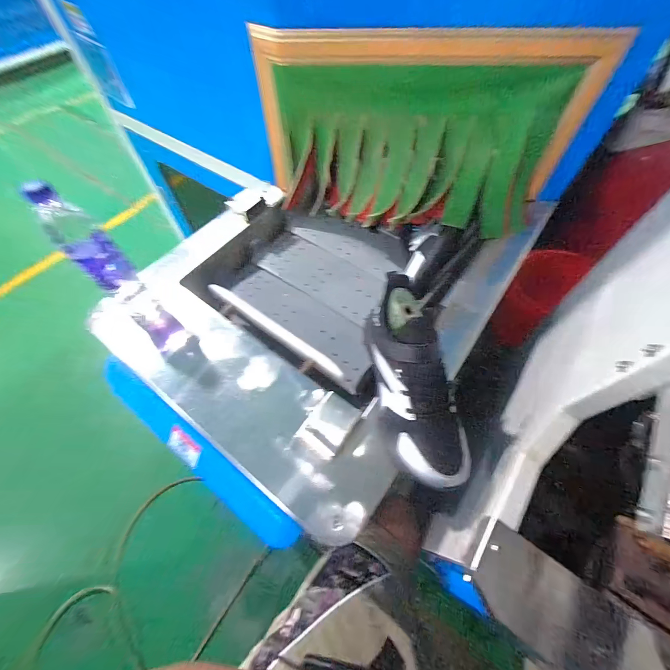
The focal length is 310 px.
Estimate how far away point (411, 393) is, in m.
0.38
